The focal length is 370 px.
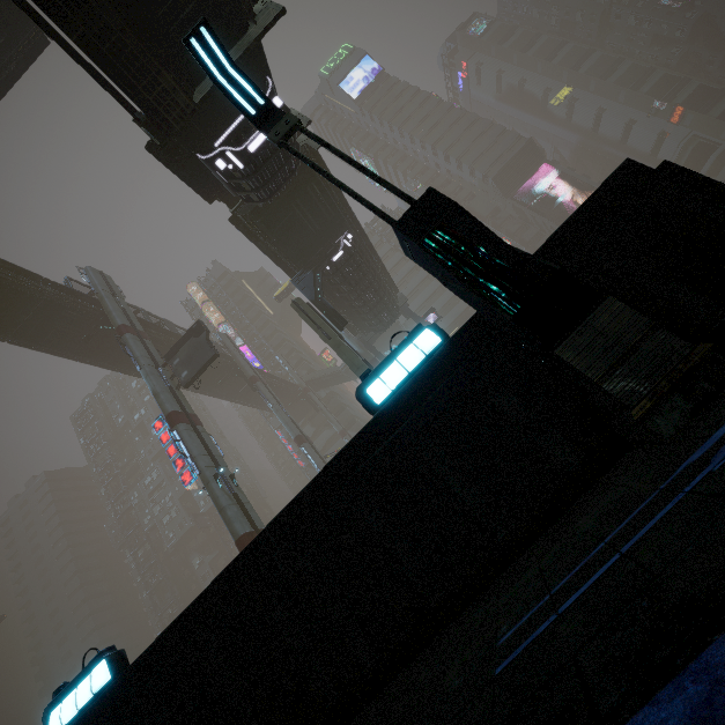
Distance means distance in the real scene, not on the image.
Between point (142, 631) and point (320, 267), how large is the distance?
92.0 m

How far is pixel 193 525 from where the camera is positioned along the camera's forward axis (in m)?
66.7

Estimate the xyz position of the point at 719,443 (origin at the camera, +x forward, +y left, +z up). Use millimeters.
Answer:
(1853, -1795, -407)

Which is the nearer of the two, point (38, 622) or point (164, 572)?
point (164, 572)

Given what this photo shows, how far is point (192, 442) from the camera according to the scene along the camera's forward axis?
71.8ft

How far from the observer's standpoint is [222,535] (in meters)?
70.2

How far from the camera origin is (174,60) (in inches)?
414

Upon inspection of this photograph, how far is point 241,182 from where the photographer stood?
46.2 ft

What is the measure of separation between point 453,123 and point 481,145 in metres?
7.93

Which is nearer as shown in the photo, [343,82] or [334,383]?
[334,383]

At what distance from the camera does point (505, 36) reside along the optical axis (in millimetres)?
78532

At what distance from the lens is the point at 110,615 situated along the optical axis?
2932 inches

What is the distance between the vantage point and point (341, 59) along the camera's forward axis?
253 ft

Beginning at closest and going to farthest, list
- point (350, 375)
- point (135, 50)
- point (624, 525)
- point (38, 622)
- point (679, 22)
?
1. point (624, 525)
2. point (135, 50)
3. point (350, 375)
4. point (679, 22)
5. point (38, 622)

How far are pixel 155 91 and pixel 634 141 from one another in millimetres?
88196

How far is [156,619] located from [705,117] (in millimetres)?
126924

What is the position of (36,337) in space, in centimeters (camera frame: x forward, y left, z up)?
(2757, 2421, 189)

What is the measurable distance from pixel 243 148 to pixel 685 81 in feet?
285

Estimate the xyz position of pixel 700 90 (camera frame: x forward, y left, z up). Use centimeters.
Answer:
(6155, -5660, 4555)

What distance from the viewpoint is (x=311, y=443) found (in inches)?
1486

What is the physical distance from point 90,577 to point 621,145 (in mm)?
137731

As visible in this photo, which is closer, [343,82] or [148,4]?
[148,4]

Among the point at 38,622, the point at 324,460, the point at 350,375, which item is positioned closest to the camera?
the point at 324,460
